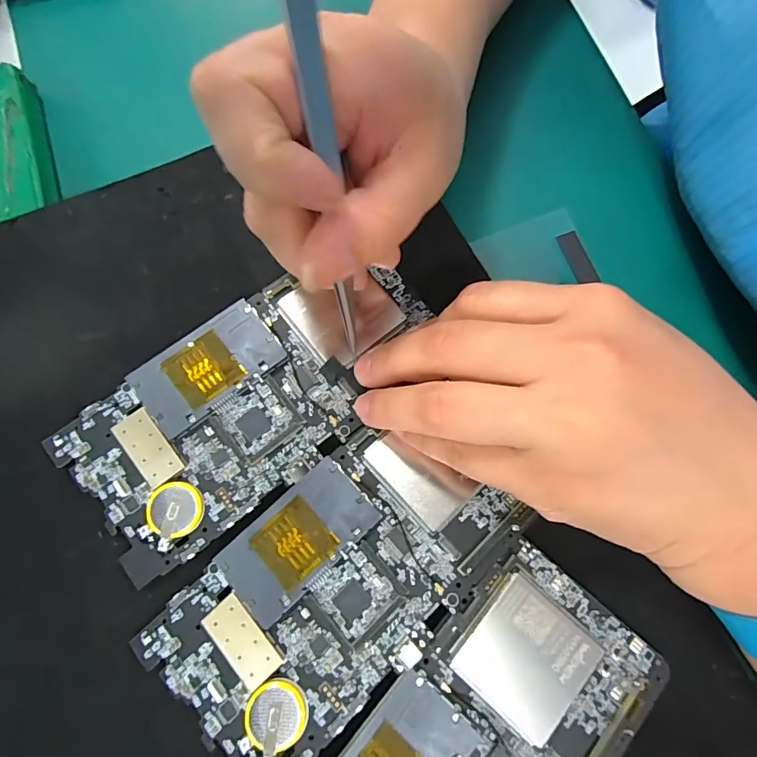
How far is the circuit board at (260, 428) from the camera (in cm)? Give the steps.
Endpoints: (105, 524), (413, 295)
Physical span ≈ 15.7 cm
Span in pixels = sqrt((413 - 105)^2 + (524 - 295)^2) = 384 px
Focal length ≈ 450 px
Distance = focal length * physical span / span in pixels = 450 * 15.7 / 384 = 18.4 cm
